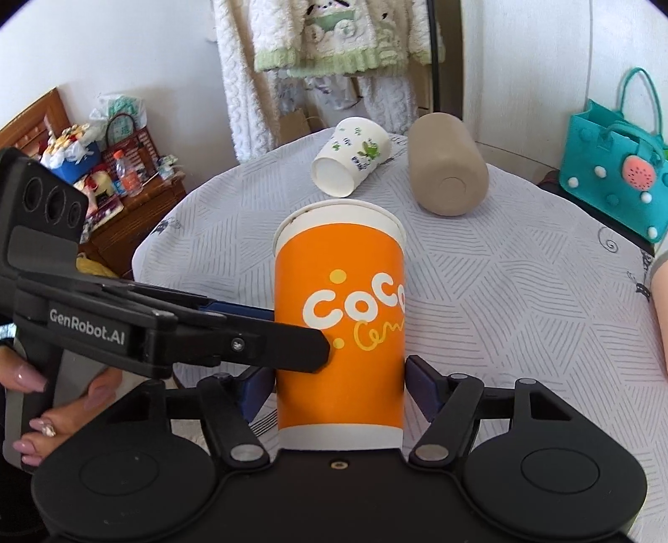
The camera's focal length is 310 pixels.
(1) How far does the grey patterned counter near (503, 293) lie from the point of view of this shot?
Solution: 21.3 centimeters
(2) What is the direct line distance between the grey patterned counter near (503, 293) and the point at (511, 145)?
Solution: 74.9 centimeters
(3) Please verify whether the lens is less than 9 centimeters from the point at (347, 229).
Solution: no
